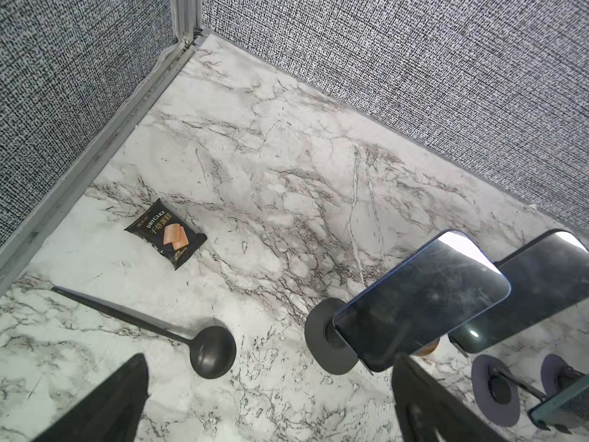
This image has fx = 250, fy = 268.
The axial distance from the jaws to the snack packet is 0.194 meters.
The along-axis distance from the fingertips to the phone @ (445, 284) works out to 0.109 meters.
The axial distance from the jaws to the black spoon is 0.115 meters.
With respect to the fingers, the phone @ (445, 284) is located on the right.
